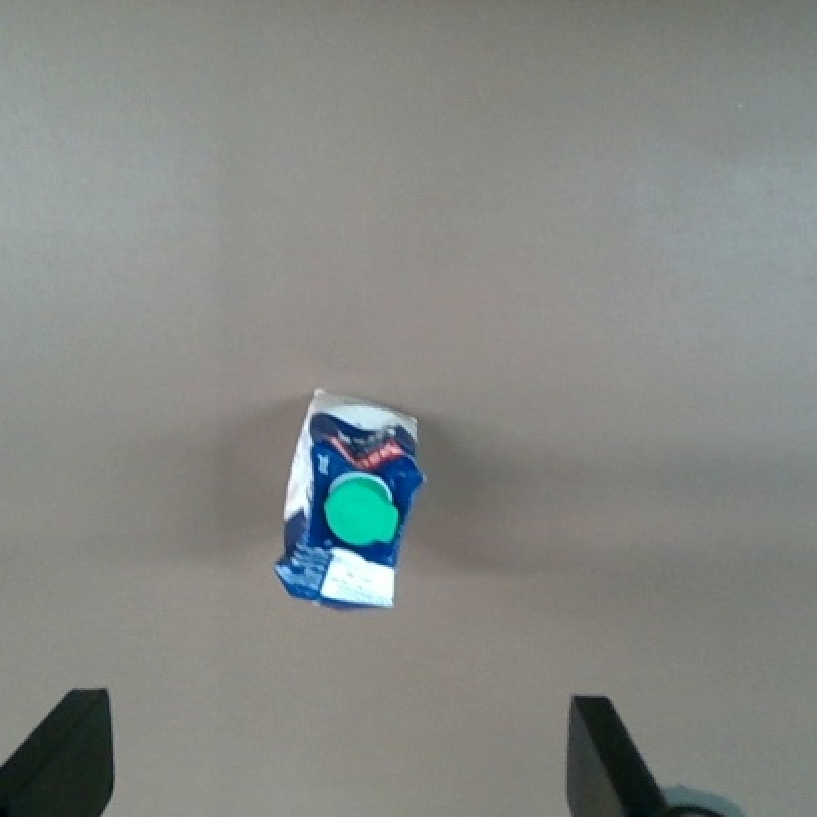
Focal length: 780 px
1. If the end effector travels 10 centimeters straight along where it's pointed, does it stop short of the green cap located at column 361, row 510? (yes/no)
yes
